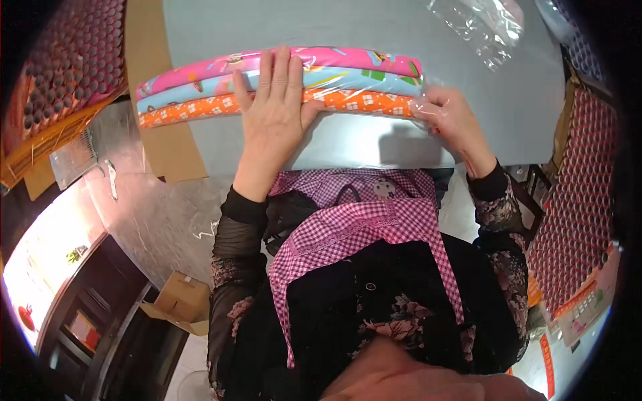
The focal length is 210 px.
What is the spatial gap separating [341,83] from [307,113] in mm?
61

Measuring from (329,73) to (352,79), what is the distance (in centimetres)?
3.0

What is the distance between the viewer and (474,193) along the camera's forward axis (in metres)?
0.249

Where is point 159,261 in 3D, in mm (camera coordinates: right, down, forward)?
(-1345, 554, 1384)

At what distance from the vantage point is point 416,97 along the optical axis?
0.750 feet

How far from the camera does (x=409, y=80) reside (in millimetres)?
215

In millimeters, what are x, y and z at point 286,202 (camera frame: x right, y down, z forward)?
(-50, 7, 401)

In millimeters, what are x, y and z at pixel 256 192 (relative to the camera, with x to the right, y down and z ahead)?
(-79, -9, 289)

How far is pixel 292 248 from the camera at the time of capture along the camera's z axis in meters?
0.254

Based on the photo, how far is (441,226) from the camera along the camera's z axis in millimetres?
914

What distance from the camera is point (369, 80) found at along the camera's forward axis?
0.226 m

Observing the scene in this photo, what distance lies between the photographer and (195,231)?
3.793ft

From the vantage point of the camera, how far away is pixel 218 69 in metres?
0.221

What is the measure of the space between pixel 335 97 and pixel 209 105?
0.598 ft

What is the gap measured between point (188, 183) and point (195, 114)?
0.846 m

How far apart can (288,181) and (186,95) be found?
0.797 ft

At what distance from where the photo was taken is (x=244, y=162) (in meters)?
0.274
